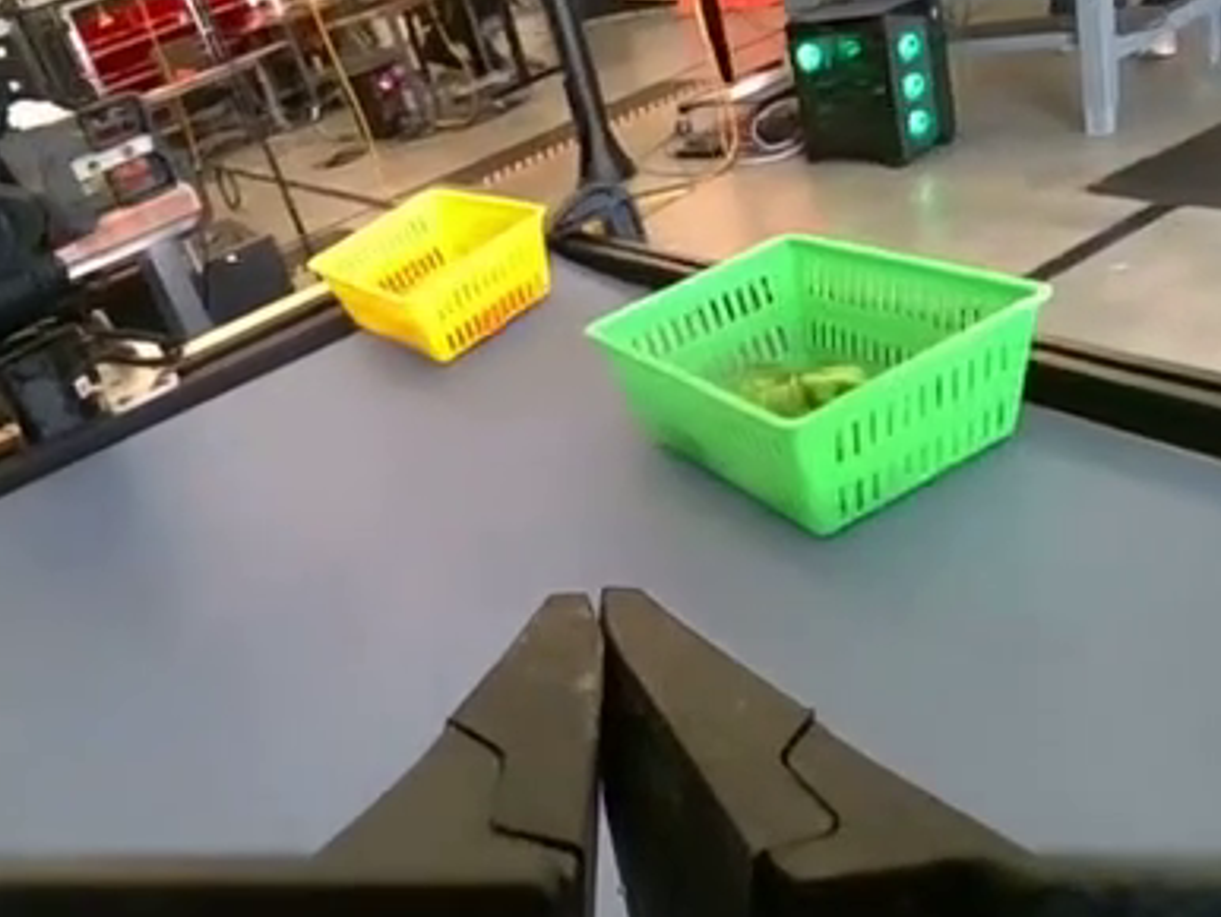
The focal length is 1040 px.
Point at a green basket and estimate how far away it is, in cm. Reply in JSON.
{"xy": [814, 301], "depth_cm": 47.1}
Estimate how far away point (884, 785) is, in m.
0.065
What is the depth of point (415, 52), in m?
4.455
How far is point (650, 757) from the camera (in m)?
0.080
